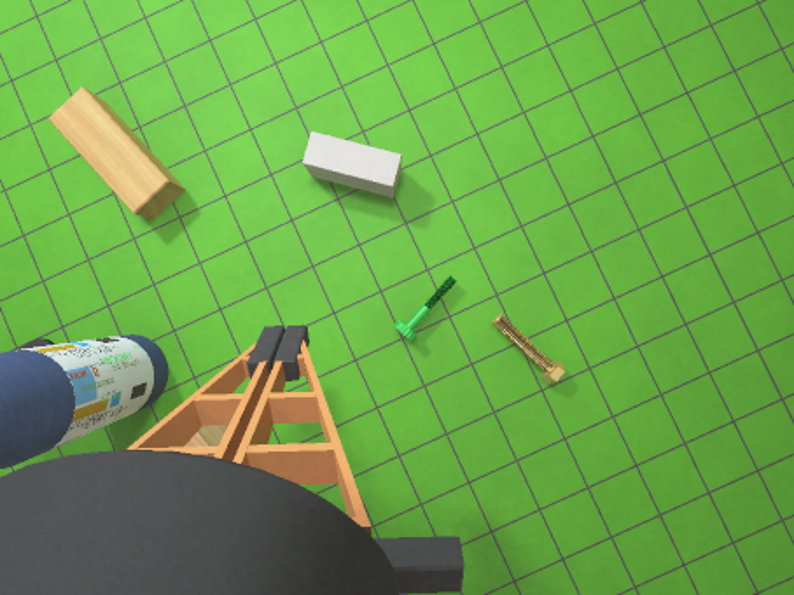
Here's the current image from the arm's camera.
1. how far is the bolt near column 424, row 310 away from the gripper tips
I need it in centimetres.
About 10.5 cm
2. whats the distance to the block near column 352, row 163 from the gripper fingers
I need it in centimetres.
About 11.6 cm
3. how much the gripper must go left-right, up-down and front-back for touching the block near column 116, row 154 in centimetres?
Left 12.0 cm, up 4.5 cm, forward 11.9 cm
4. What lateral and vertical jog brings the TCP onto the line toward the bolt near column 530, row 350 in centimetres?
Right 12.2 cm, down 5.7 cm
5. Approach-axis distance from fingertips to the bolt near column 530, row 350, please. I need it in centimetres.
About 6.6 cm
